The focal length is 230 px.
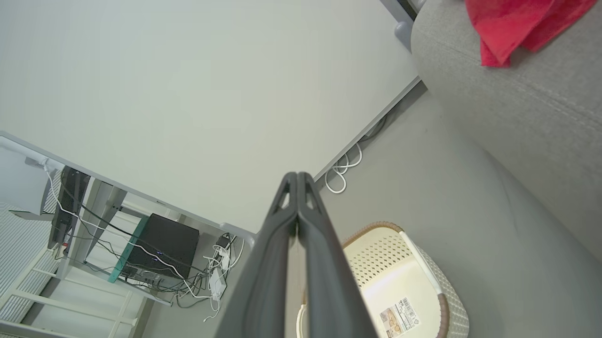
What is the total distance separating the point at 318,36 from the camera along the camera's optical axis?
600mm

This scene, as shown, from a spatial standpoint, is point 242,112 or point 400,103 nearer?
point 242,112

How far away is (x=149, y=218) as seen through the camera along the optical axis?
2.02 metres

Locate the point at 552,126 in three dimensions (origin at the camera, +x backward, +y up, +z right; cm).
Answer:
(-16.6, 3.2, 19.7)

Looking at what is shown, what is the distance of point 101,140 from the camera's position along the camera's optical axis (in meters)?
0.71

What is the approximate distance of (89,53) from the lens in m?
0.57

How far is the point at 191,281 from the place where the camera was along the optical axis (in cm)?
169.4

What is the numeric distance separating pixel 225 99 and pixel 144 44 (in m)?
0.23

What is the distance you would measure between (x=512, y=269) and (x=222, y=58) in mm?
773

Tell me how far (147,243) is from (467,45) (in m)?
2.16

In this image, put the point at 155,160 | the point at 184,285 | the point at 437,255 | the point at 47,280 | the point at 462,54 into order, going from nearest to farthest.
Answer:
the point at 462,54, the point at 437,255, the point at 155,160, the point at 184,285, the point at 47,280

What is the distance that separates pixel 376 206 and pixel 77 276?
306.4 centimetres

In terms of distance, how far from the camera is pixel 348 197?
0.80 m

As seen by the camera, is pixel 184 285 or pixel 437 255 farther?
pixel 184 285

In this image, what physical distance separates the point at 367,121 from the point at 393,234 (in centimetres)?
42.6

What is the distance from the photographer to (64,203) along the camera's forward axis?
100.5 cm

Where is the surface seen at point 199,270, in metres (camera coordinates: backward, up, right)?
(-1.660, -0.749, -0.726)

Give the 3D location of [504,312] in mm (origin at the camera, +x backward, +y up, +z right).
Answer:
(-355, -238, 338)

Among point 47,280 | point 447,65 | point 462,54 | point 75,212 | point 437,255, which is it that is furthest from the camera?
point 47,280

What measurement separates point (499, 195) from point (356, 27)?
0.52 metres

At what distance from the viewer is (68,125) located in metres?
0.67

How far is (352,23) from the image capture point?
0.59 meters

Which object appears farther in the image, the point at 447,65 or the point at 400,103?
the point at 400,103
